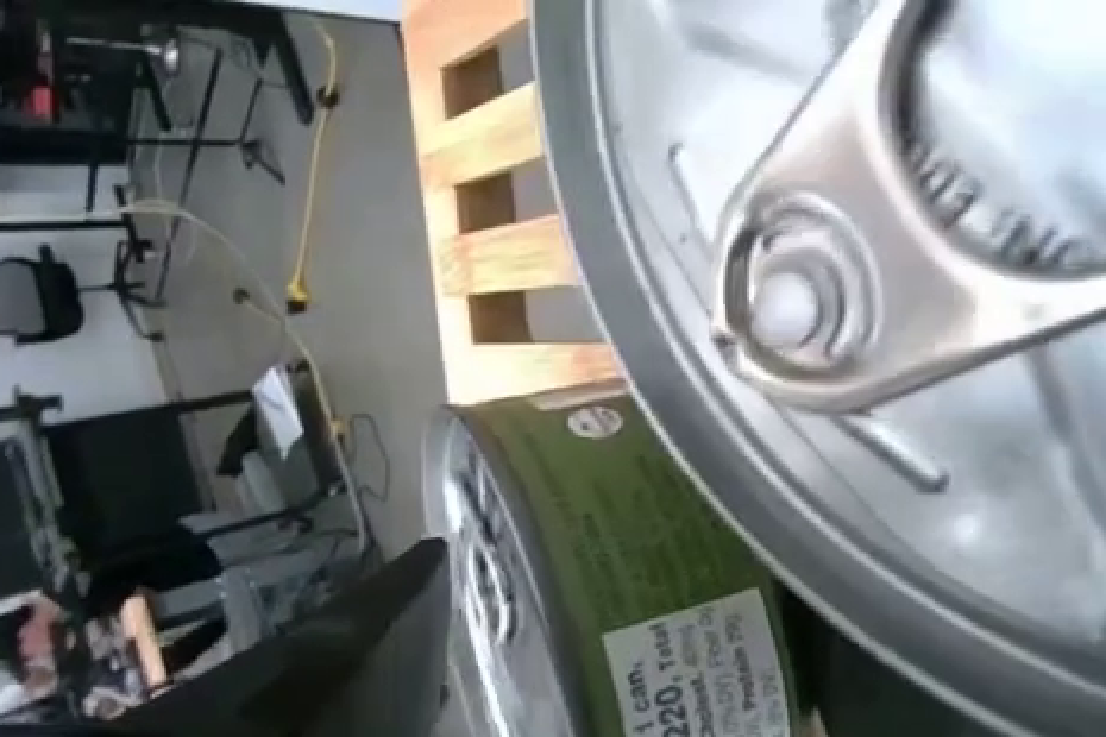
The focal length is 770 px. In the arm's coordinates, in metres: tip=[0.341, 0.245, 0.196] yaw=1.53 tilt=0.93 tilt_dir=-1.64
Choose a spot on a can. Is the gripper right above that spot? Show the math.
Can: pixel (667, 673)
Going straight down, the gripper lands at: (777, 512)
Offset right in the picture: about 0.014 m (measured parallel to the ground, though from here the point appears left of the landing spot)
Offset up in the picture: about -0.006 m
Picture right, in the arm's axes = (cos(yaw), sin(yaw)) = (cos(1.53), sin(1.53)) = (0.041, 0.999)
Picture up, in the arm's axes = (-sin(yaw), cos(yaw)) = (-0.999, 0.041)
Move = offset right * picture right + offset up * picture up = 0.014 * (0.041, 0.999) + (-0.006) * (-0.999, 0.041) = (0.007, 0.014) m
Goal = tip + move = (0.341, 0.245) + (0.007, 0.014) = (0.348, 0.259) m
Distance to move = sqrt(0.007^2 + 0.014^2) = 0.016 m
Lined up (within 0.02 m)? 0.016 < 0.02, so yes
